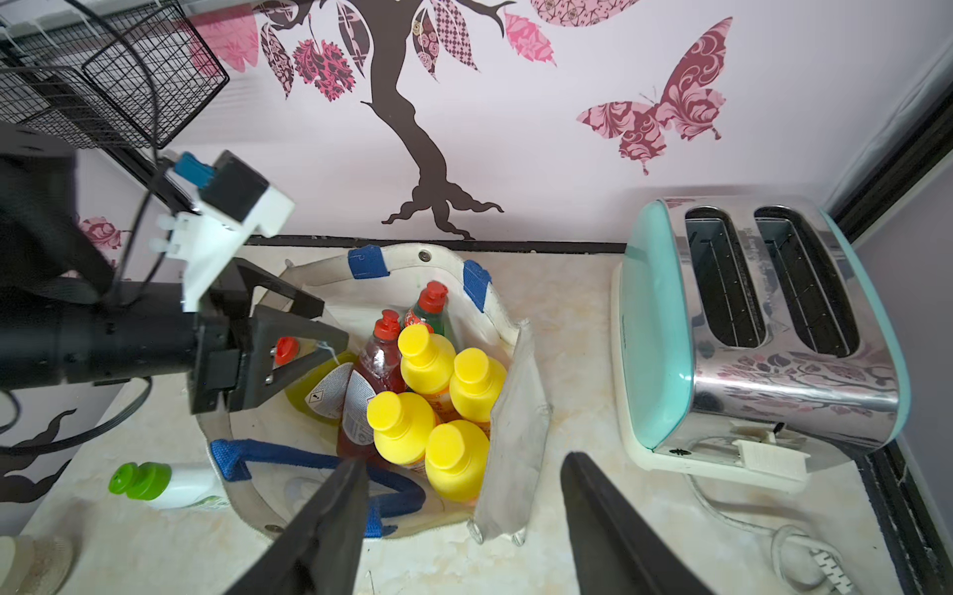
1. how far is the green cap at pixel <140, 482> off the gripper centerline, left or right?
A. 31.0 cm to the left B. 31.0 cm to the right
A. 31.0 cm to the left
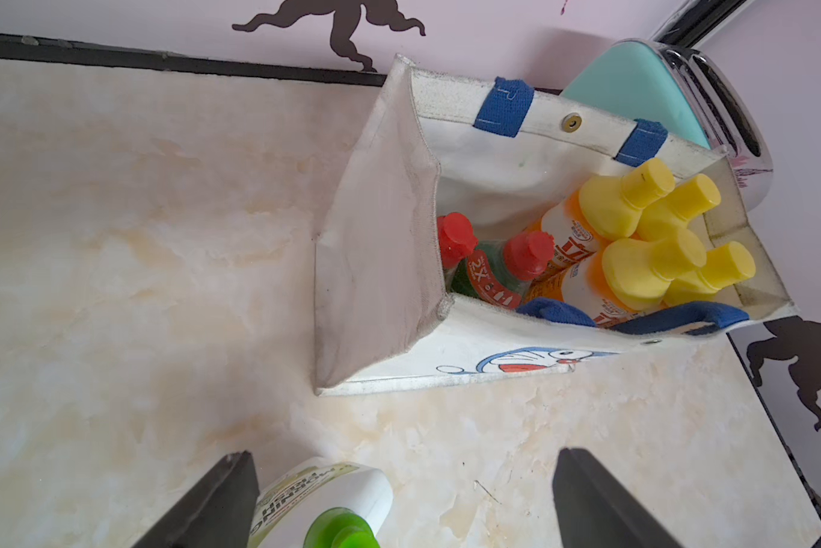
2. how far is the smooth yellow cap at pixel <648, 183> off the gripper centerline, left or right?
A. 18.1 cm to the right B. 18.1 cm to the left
A. 18.1 cm to the right
